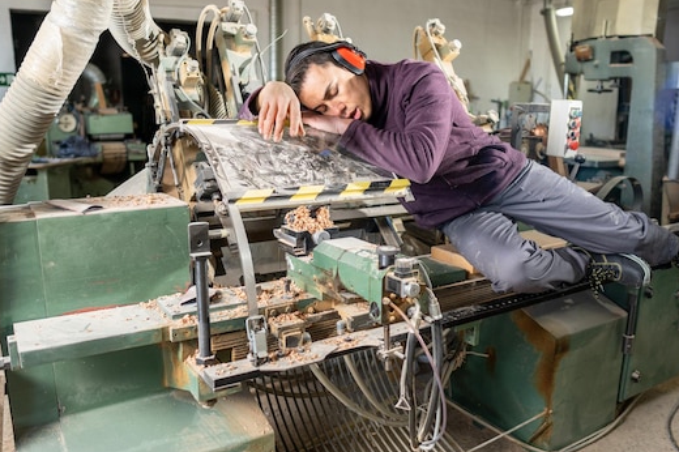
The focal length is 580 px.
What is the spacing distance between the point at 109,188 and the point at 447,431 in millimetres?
4059

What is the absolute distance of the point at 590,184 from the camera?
10.2ft

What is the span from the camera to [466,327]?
1.58 m

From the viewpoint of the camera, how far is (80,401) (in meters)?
1.27

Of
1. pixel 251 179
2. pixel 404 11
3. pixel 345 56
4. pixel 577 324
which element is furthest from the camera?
pixel 404 11

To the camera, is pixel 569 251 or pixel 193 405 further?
pixel 569 251

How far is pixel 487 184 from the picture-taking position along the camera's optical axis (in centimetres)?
180

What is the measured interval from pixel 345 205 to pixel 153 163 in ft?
2.23

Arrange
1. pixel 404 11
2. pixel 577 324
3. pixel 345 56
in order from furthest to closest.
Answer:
1. pixel 404 11
2. pixel 577 324
3. pixel 345 56

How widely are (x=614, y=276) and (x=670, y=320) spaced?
17.3 inches

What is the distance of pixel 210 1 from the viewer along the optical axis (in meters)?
5.72

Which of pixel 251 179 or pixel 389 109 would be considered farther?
pixel 389 109

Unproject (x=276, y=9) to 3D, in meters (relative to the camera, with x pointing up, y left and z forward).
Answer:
(2.14, 0.63, 5.83)

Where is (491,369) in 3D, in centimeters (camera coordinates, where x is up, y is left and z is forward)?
(-48, -51, 194)

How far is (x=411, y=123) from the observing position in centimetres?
148

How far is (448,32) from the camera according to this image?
7012 millimetres

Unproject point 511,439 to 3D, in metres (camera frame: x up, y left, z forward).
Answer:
(-0.68, -0.55, 1.85)

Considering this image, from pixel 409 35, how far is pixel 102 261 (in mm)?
6068

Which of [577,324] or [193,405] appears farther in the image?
[577,324]

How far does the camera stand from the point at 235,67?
2548mm

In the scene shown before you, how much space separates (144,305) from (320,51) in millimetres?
768

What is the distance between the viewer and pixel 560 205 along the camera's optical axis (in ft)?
5.99

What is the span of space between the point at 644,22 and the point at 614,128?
2.14 meters
